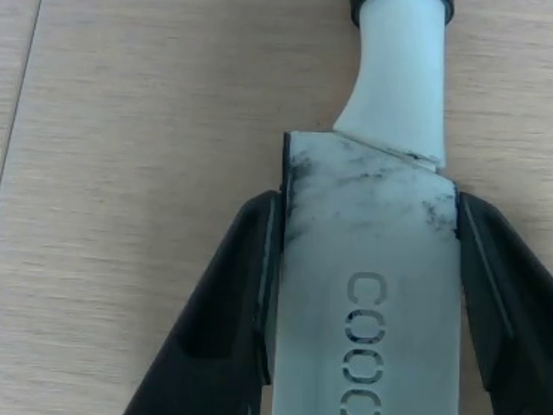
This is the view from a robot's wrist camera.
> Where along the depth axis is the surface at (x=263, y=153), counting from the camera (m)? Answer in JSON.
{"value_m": 0.149}
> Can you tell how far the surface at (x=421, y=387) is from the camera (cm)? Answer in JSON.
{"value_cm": 10.9}
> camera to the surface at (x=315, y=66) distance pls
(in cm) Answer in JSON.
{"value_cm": 15.1}
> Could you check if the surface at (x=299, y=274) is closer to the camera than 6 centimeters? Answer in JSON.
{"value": false}
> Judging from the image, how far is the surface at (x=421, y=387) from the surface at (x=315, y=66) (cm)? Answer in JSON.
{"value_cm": 9.8}
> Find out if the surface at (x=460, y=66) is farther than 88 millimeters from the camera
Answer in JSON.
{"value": true}
